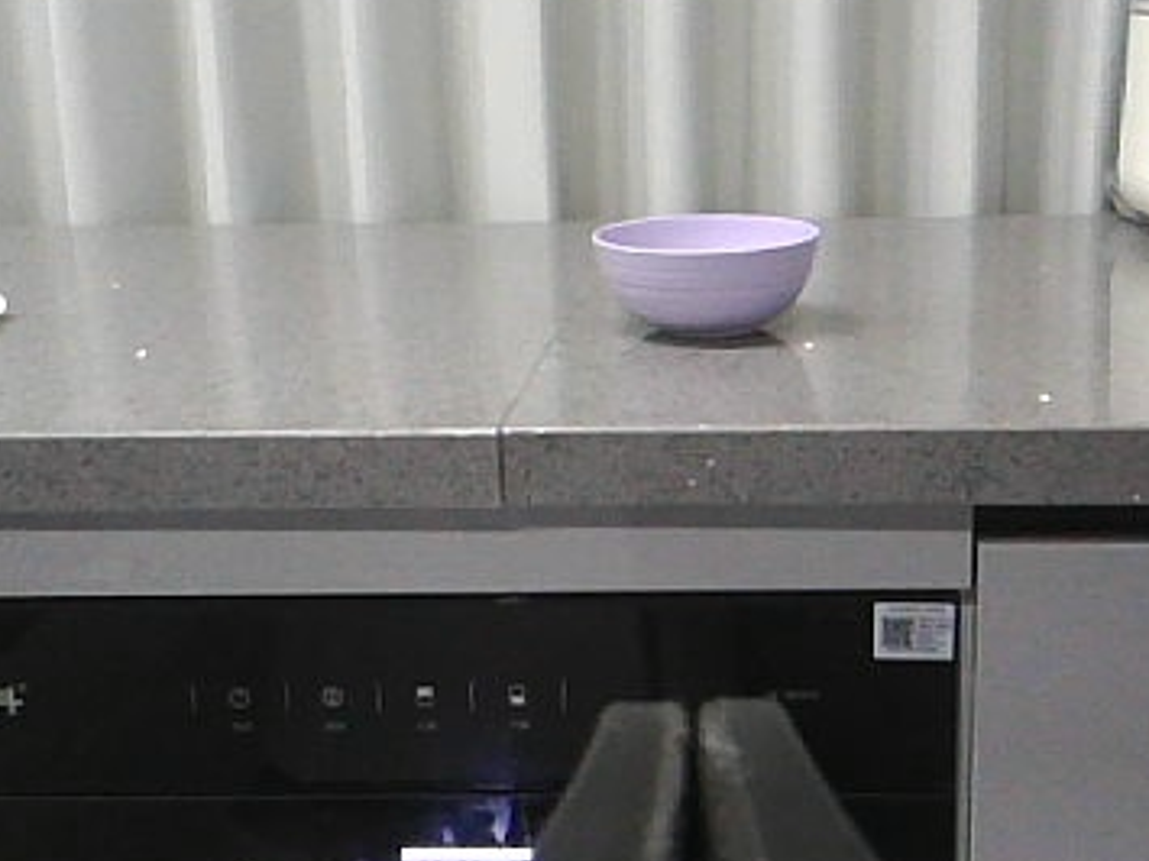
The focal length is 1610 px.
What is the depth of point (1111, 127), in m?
1.32
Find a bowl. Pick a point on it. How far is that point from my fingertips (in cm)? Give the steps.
Where the fingertips would meet: pixel (701, 820), depth ≈ 12.0 cm
Bowl: pixel (710, 276), depth ≈ 87.2 cm
Forward = object depth − fingertip depth = 87.2 − 12.0 = 75.2 cm
Right of the fingertips ≈ 0.6 cm
Down from the fingertips ≈ -10.7 cm
Straight-line distance = √(forward² + right² + down²) = √(75.2² + 0.6² + (-10.7)²) = 76.0 cm
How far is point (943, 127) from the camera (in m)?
1.33
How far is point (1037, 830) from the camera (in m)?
0.80
